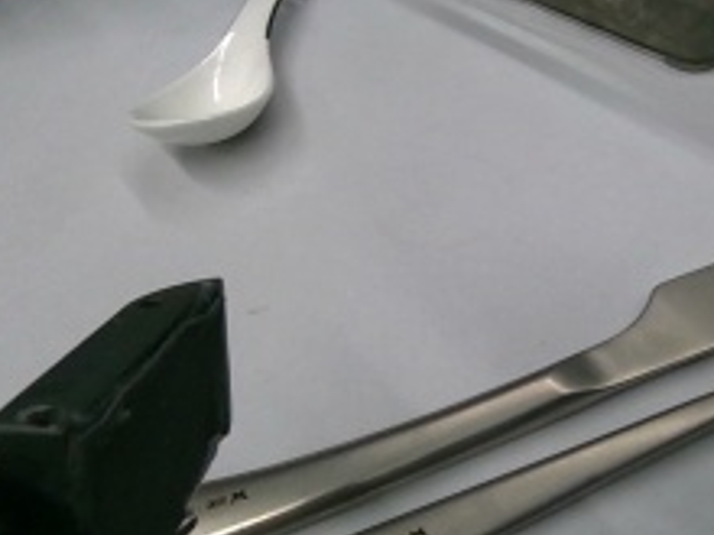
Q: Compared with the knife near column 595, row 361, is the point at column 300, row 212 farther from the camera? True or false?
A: true
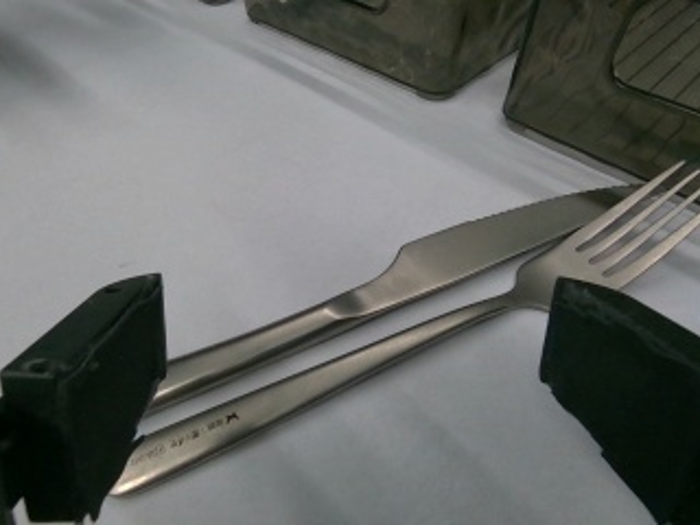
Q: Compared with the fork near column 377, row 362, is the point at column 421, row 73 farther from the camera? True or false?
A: true
